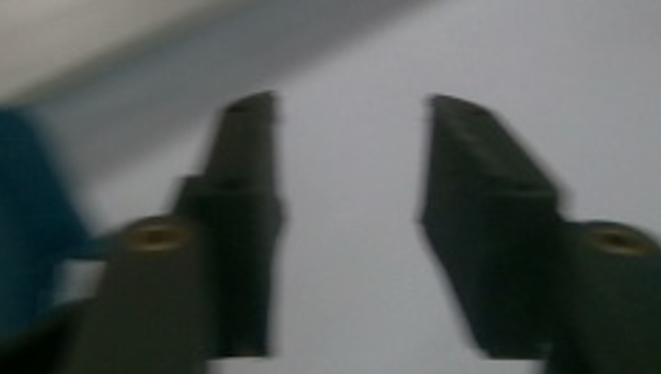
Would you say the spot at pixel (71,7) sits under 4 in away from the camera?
no
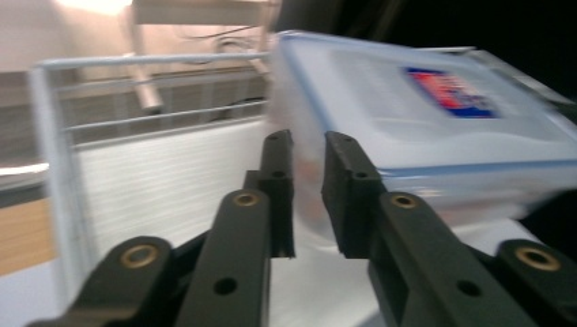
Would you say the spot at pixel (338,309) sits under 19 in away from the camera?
yes
